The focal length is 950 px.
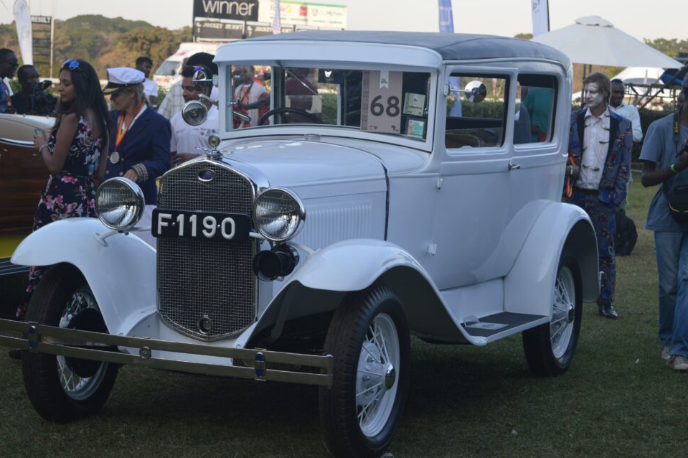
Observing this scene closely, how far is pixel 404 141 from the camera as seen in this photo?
5043mm

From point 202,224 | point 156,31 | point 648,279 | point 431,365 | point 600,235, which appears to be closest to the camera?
point 202,224

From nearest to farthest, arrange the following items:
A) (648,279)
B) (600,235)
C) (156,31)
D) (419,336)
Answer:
(419,336) < (600,235) < (648,279) < (156,31)

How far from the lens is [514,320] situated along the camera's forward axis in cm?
548

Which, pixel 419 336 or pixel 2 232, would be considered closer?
pixel 419 336

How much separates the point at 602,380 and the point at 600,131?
251 centimetres

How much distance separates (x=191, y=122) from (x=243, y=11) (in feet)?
253

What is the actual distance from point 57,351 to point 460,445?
6.25ft

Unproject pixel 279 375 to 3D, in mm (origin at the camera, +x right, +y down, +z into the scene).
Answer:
(-265, 601, 3881)

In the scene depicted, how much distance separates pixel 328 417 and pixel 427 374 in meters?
2.06

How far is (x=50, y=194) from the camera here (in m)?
5.55

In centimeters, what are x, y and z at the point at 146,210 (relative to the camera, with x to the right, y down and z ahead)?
(-128, -12, 613)

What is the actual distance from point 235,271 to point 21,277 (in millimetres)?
4804

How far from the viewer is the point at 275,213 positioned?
3.99m

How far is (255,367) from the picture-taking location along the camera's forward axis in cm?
390

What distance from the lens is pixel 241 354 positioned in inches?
153

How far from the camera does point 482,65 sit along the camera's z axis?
207 inches

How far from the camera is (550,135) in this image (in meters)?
6.25

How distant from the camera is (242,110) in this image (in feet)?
18.1

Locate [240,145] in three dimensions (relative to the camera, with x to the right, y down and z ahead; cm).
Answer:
(-56, -45, 513)

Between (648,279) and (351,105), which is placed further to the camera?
(648,279)

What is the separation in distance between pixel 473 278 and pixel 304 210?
1.87 m

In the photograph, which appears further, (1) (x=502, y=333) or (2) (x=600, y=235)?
(2) (x=600, y=235)
